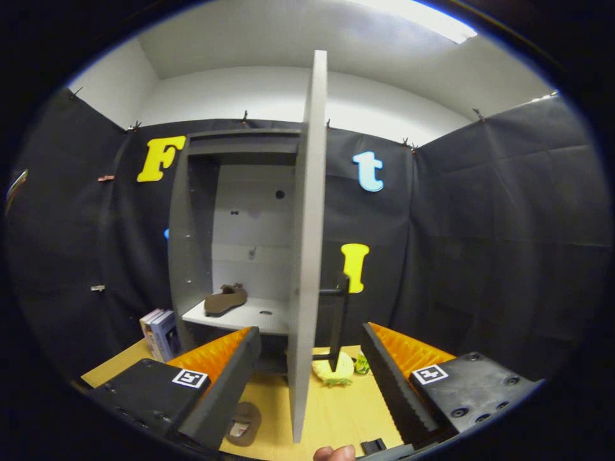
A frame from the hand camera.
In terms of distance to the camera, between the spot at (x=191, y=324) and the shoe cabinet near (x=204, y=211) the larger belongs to the shoe cabinet near (x=204, y=211).
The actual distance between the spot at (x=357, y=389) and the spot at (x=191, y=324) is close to sixty centimetres.
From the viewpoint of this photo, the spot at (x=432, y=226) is one hundred four centimetres away.
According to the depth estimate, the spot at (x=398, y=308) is one hundred twenty centimetres from the camera.
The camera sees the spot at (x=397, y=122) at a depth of one hundred thirty centimetres.
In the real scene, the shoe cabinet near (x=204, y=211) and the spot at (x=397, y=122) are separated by one hundred fifty centimetres, point to point.
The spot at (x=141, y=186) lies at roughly seventy-nine centimetres from the camera.
